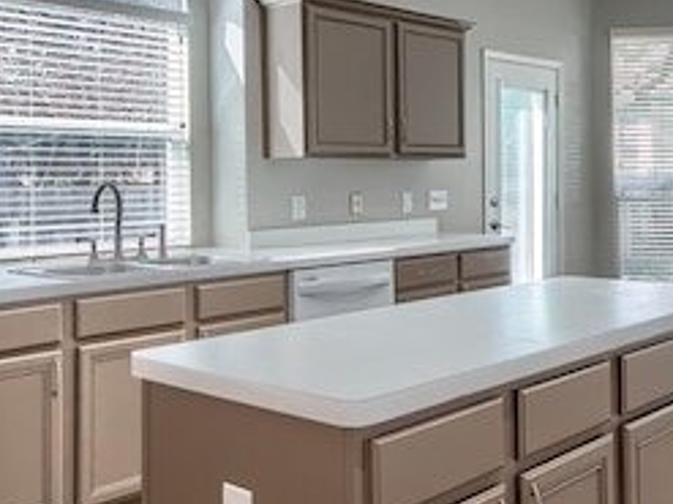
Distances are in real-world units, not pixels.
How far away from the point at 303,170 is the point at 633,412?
287 centimetres

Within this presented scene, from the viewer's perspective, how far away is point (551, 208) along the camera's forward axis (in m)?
6.27

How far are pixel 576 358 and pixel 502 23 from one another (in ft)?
14.1

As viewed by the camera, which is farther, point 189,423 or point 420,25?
point 420,25

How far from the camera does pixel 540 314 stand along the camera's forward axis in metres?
2.26

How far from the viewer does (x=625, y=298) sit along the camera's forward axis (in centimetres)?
247

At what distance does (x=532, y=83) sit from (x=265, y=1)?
7.92ft

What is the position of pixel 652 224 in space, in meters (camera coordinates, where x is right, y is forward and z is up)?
(2.46, 6.48, 0.21)

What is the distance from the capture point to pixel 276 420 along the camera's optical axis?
1645 millimetres

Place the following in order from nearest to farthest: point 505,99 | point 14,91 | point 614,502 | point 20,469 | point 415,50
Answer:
point 614,502
point 20,469
point 14,91
point 415,50
point 505,99

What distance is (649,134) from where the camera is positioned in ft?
21.1

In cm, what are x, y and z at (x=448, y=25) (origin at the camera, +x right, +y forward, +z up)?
(66, 493, 132)

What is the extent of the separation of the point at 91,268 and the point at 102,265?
8cm

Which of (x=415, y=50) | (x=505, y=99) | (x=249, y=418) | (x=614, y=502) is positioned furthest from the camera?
(x=505, y=99)

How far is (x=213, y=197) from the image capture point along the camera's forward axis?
462cm

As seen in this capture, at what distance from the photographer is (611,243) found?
21.6ft

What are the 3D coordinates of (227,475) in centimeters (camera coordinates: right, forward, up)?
(-19, 176, -42)

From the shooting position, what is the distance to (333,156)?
4.48 m

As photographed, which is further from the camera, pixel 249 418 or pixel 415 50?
pixel 415 50

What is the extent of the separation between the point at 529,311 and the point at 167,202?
2.58 metres

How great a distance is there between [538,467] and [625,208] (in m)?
5.10

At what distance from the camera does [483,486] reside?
1735mm
